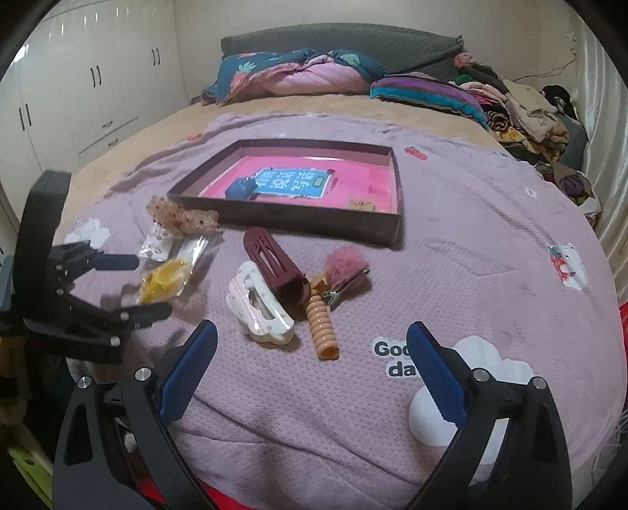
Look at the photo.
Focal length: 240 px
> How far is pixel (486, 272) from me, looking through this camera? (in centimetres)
21.3
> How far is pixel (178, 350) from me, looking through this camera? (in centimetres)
8.1
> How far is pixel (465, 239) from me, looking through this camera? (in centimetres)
24.9
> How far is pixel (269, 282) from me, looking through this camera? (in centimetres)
20.2
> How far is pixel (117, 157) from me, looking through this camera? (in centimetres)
69.9
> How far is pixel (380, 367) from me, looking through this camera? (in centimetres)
16.5
